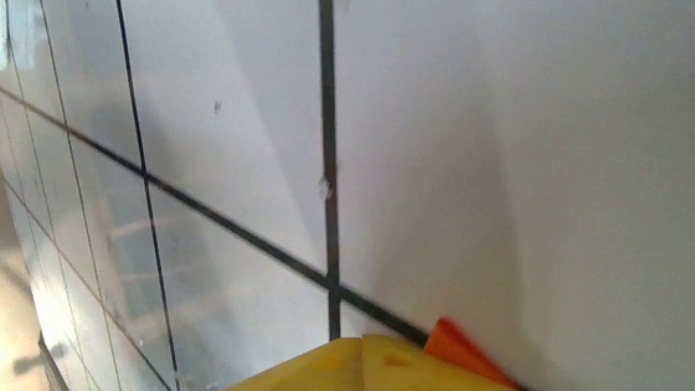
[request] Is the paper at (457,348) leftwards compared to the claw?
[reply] Nope
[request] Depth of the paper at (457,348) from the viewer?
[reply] 3.0 inches
